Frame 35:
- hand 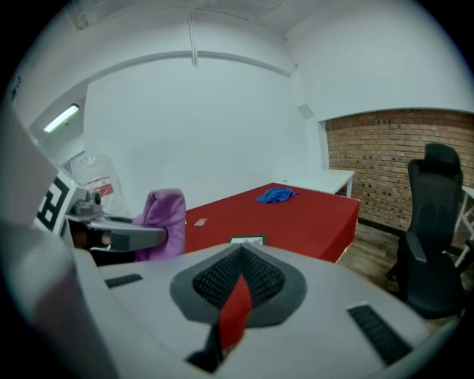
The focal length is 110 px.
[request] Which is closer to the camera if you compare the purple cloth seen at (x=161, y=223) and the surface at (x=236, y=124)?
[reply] the purple cloth seen at (x=161, y=223)
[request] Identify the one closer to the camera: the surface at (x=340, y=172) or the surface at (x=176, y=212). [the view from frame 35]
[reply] the surface at (x=176, y=212)
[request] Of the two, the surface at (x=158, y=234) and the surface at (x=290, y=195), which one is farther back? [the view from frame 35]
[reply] the surface at (x=290, y=195)
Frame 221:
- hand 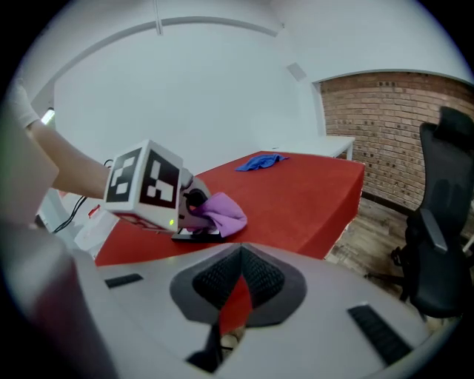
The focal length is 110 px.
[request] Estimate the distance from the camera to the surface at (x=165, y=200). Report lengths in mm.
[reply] 106 mm
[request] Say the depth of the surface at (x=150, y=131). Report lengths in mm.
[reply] 582 mm
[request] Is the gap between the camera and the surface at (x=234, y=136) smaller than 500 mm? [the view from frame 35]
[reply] no
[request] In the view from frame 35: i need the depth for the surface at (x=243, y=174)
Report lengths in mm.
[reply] 999 mm
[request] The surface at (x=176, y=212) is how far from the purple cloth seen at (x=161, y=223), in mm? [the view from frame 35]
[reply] 28 mm
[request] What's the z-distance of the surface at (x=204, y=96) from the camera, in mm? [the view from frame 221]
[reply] 659 mm
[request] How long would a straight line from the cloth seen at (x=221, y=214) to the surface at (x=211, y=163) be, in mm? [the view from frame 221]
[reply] 675 mm
